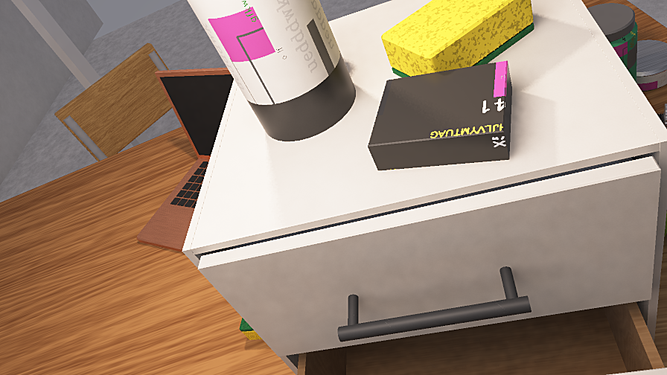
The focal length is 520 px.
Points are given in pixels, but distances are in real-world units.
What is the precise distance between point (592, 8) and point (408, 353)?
0.50 meters

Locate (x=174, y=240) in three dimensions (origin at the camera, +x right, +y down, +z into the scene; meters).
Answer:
(-0.271, 0.091, 0.892)

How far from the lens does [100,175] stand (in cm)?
116.7

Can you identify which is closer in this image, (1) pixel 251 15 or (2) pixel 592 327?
(1) pixel 251 15

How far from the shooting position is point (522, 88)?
37.7 centimetres

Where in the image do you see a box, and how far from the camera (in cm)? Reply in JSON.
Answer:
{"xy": [444, 118], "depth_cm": 34.5}

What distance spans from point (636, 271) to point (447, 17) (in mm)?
232

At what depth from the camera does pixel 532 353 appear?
548mm

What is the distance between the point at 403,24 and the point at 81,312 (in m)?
0.73

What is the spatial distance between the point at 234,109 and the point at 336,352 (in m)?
0.29

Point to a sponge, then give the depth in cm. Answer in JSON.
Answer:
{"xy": [455, 34], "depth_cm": 38.6}

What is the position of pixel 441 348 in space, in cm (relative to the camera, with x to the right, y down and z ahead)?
(12.2, 18.1, 58.8)

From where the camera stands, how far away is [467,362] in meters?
0.57

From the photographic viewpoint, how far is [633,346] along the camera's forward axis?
0.44 metres

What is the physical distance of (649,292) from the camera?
386 mm

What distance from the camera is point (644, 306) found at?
0.43 meters

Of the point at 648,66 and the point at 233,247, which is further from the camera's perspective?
the point at 648,66

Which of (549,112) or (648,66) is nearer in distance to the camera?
(549,112)

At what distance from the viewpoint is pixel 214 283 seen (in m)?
0.40
